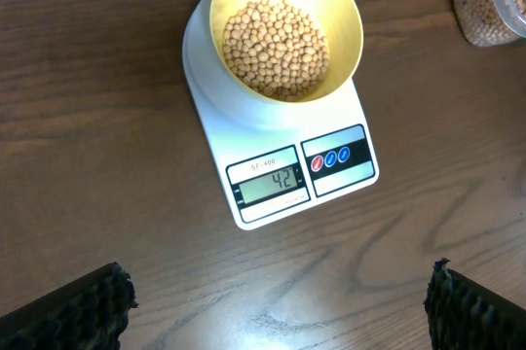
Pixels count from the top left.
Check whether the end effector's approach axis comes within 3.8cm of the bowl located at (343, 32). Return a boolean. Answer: false
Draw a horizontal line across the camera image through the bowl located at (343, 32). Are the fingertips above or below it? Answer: below
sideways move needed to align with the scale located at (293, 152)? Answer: 1.1cm to the right
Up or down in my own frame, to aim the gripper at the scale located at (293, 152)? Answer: down
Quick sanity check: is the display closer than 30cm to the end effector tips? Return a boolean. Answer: true
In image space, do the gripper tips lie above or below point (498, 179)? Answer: below
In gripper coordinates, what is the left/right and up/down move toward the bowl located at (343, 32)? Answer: 5.2cm to the right / 6.3cm up
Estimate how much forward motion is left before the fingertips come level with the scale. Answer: 20.2cm
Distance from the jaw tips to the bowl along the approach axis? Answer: 22.1cm
